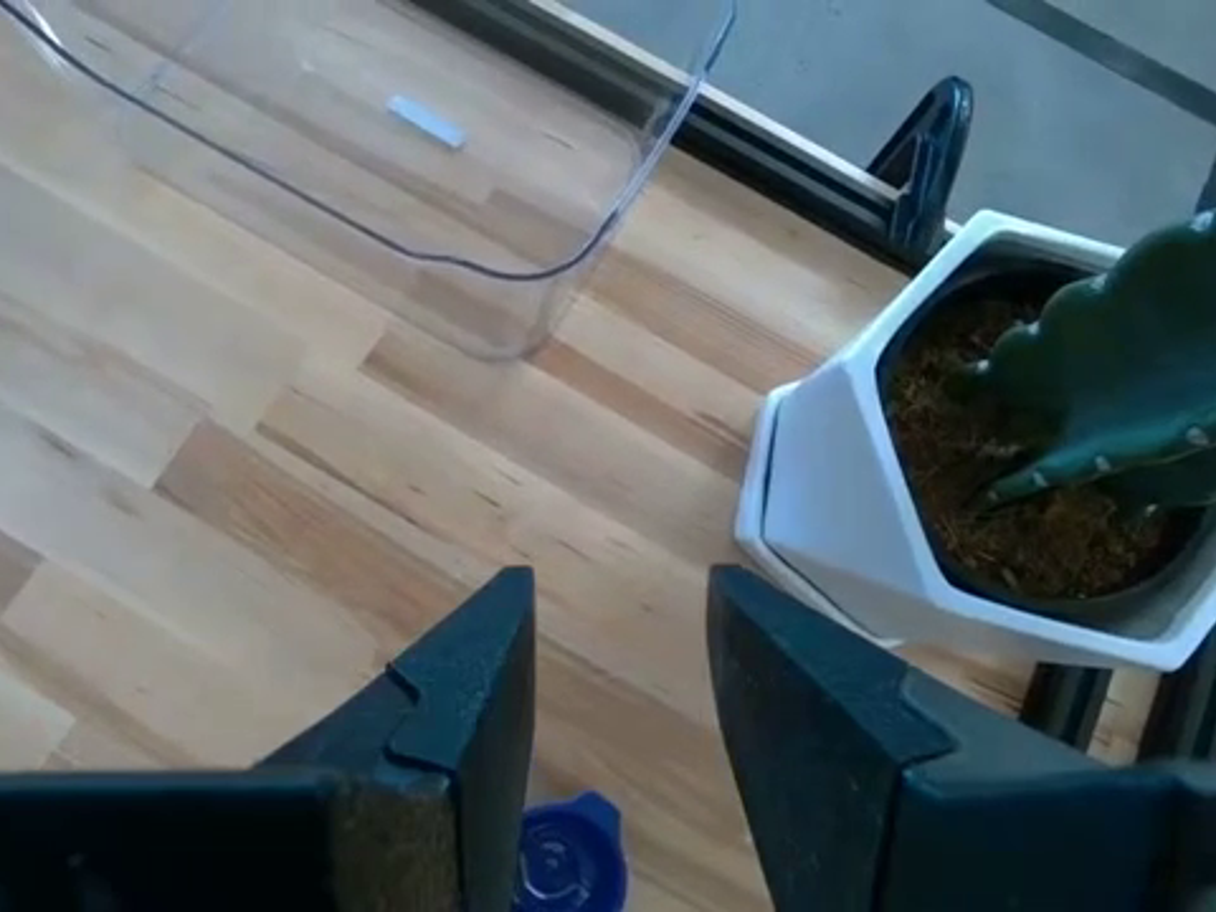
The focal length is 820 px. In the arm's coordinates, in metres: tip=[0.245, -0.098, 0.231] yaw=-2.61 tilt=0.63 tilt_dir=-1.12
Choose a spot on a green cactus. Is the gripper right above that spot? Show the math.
Green cactus: at (1171, 381)
Going straight down, the gripper lands at: (542, 658)
Error right in the image ≈ 0.129 m
Error up in the image ≈ 0.053 m
Image right, in the arm's axes = (cos(yaw), sin(yaw)) = (cos(-2.61), sin(-2.61)) = (-0.862, -0.507)
Image up, in the arm's axes = (-sin(yaw), cos(yaw)) = (0.507, -0.862)
Move = error right × image right + error up × image up = 0.129 × (-0.862, -0.507) + 0.053 × (0.507, -0.862) = (-0.084, -0.111) m
Target = tip + move = (0.245, -0.098) + (-0.084, -0.111) = (0.161, -0.209) m
Distance to move = √((-0.084)² + (-0.111)²) = 0.139 m
Lined up (within 0.02 m)? 0.139 ≥ 0.02, so no
